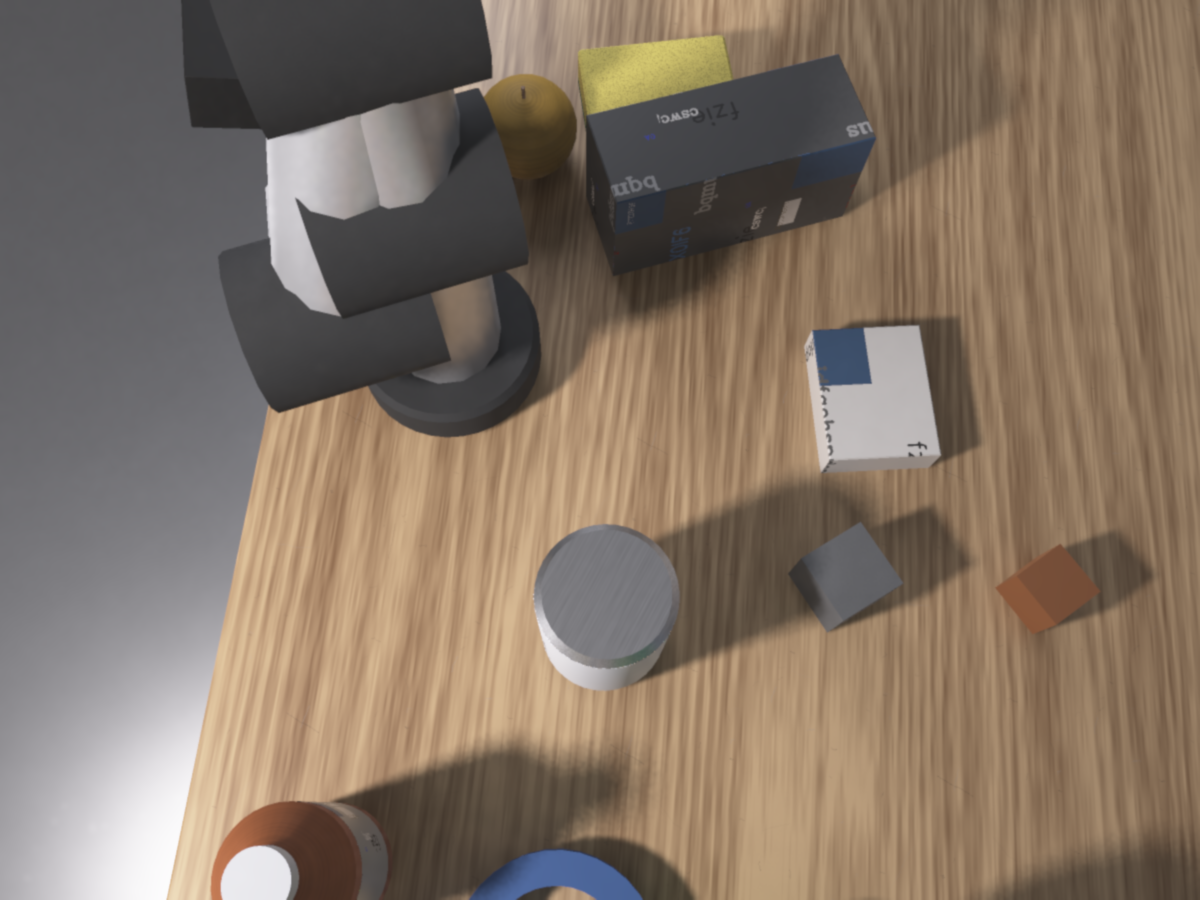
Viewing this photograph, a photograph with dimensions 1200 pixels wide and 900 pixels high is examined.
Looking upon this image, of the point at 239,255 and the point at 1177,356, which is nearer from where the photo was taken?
the point at 239,255

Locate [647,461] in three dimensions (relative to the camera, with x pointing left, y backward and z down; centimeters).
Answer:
(-3.0, -67.2, 0.7)

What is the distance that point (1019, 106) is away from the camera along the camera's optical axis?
76.2 centimetres

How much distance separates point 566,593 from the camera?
53.3cm

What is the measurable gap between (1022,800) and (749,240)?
38.9 centimetres

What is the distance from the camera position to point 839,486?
0.668m

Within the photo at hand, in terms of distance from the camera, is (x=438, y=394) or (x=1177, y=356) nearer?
(x=438, y=394)

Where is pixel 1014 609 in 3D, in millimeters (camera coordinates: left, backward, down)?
(-251, -642, 97)

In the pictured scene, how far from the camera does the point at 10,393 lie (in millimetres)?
1479

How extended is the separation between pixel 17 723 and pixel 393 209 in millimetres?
1163

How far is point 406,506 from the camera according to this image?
66.0cm

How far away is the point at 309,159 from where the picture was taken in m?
0.450

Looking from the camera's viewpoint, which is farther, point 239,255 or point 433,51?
point 239,255

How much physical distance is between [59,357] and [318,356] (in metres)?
1.156

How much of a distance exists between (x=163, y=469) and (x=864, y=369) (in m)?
1.093

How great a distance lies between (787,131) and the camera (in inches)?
25.39

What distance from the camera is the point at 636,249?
27.06 inches
